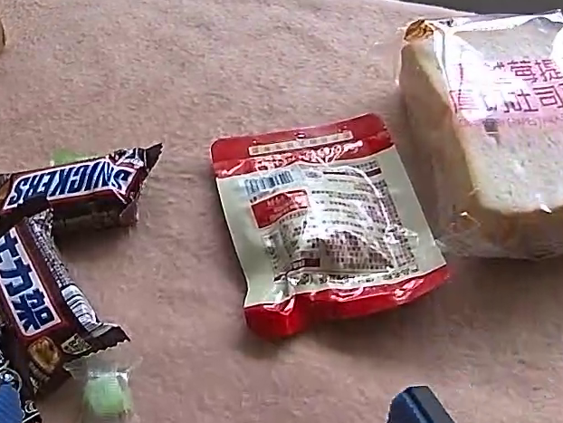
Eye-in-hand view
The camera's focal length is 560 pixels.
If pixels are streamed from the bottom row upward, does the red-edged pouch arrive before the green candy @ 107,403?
no
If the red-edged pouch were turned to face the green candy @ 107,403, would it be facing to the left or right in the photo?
left
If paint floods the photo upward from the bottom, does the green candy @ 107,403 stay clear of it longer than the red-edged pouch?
no
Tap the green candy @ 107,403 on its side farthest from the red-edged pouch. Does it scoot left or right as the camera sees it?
right
